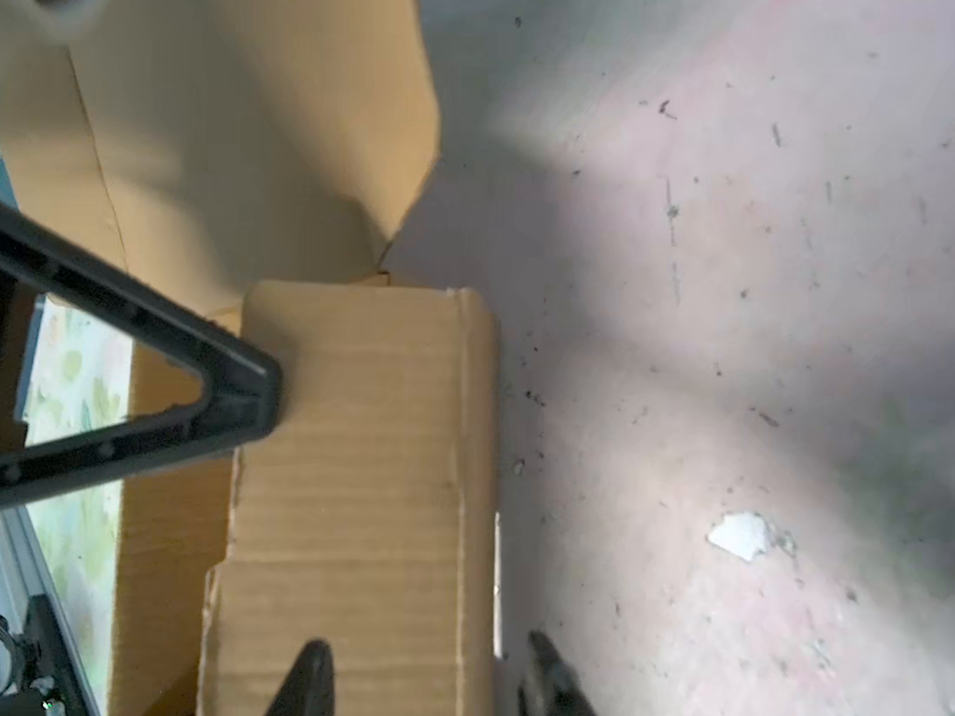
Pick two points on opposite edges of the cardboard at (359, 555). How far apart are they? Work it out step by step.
Real span ≈ 5.8 cm
Edges: (226, 555), (492, 556)
Span in the image = √((492 - 226)² + (556 - 555)²) = 266 px
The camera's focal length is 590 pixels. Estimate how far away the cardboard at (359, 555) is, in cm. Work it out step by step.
Distance from the camera = focal length × real span / span in the image = 590 × 5.8 / 266 = 12.9 cm
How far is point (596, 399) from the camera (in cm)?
16.1
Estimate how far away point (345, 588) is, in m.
0.123
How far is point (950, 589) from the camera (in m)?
0.110
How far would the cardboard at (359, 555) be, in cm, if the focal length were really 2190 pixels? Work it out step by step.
Distance from the camera = focal length × real span / span in the image = 2190 × 5.8 / 266 = 47.8 cm
